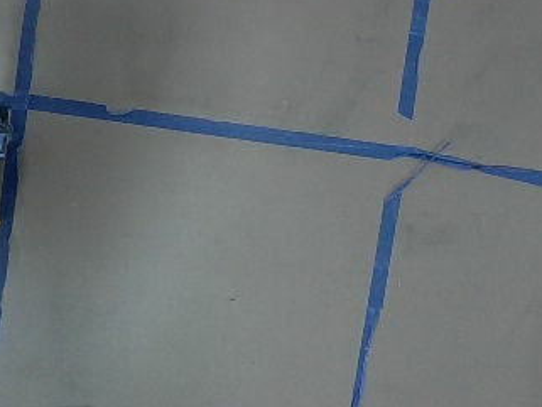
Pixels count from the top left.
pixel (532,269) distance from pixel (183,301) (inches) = 9
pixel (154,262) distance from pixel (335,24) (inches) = 8
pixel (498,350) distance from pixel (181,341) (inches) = 8
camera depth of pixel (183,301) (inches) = 20
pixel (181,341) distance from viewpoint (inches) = 20
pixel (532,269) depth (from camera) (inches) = 20
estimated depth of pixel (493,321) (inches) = 20
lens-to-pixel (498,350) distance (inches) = 20
